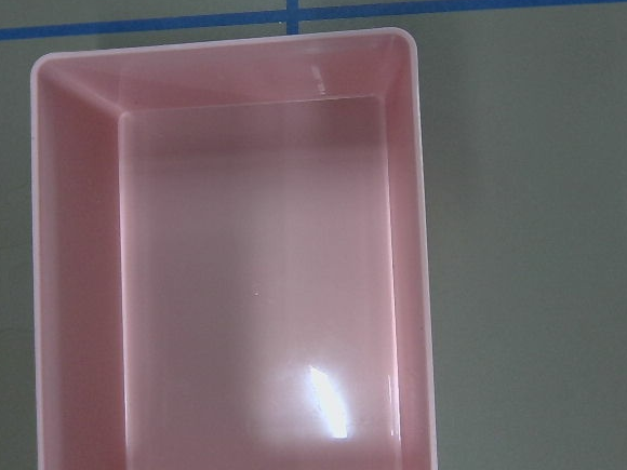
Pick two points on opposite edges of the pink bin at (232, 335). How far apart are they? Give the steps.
True size ≈ 24.6 cm
Edge pixels: (35, 266), (426, 257)
Size in the image = sqrt((426 - 35)^2 + (266 - 257)^2) = 391 px
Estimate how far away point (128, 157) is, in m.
0.418
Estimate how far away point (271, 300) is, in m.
0.403
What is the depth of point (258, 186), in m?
0.408
